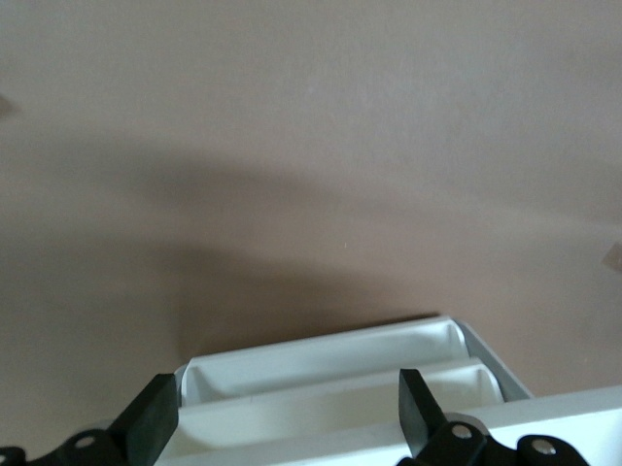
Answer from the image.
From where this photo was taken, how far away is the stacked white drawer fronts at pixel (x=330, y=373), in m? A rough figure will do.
I'd say 0.35 meters.
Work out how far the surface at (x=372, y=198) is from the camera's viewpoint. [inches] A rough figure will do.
Looks like 13 inches.
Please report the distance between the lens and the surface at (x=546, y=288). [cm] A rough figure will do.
Approximately 37 centimeters.
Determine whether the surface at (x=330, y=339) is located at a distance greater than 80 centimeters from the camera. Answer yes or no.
no
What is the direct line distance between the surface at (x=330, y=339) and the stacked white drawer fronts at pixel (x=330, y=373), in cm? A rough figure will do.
Straight line: 3 centimeters.
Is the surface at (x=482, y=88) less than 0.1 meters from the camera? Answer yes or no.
no
